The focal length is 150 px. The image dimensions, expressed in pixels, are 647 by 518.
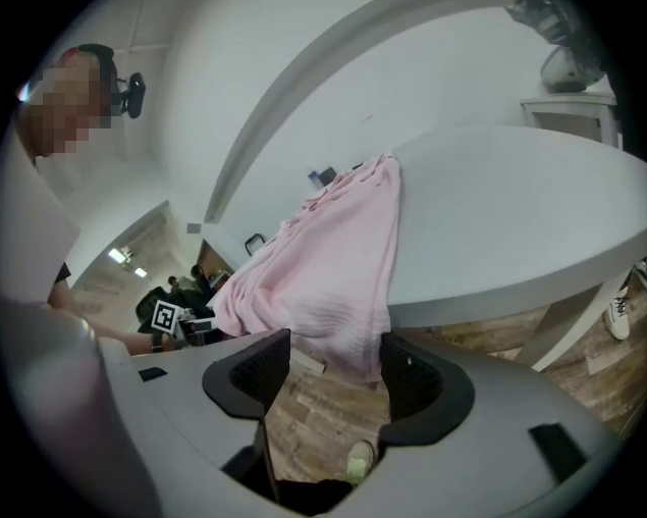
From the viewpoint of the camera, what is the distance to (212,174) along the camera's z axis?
1183 millimetres

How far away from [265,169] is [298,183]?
12.62 inches

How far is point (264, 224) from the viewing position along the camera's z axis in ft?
5.232

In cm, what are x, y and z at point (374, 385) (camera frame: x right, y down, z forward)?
(23.9, 61.5, 59.4)

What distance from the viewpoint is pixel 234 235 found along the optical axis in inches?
78.31

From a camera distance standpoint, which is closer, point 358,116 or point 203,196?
point 358,116

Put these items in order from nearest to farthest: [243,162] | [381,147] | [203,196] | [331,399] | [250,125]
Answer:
1. [331,399]
2. [381,147]
3. [250,125]
4. [243,162]
5. [203,196]

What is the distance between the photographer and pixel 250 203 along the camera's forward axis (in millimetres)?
1458

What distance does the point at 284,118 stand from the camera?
0.801 meters

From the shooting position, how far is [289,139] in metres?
0.894

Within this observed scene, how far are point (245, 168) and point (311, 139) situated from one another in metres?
0.711

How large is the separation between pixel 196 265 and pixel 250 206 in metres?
1.279

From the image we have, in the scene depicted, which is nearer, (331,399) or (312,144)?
(331,399)

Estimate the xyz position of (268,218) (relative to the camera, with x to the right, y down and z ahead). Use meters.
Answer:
(-0.565, -0.411, 1.504)

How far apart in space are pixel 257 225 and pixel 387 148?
1474 mm

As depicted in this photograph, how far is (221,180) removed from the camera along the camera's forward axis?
128.7 cm

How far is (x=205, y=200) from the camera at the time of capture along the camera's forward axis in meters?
1.493

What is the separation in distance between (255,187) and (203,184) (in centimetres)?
66.5

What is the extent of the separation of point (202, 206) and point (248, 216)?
27.28 inches

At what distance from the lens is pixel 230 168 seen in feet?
3.959

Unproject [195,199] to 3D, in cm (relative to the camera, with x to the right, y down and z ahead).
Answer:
(-162.8, -74.8, 156.3)

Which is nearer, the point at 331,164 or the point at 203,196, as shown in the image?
the point at 331,164

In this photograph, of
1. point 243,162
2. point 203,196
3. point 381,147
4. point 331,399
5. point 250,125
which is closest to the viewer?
point 331,399
